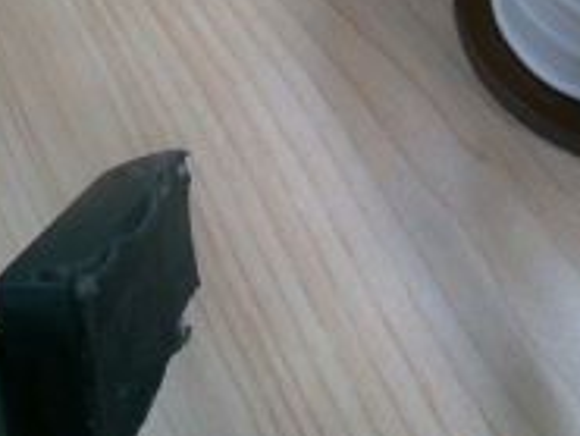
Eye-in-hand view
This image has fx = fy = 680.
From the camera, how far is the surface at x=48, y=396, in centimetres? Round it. Roughly 7 cm
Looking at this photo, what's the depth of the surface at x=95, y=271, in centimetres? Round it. Roughly 7 cm
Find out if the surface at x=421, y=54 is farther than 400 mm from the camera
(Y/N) N
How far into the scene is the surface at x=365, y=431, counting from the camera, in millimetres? Roughly 161 mm
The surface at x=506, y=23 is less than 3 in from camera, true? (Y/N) N
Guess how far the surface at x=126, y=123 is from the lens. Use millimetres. Roughly 203 mm
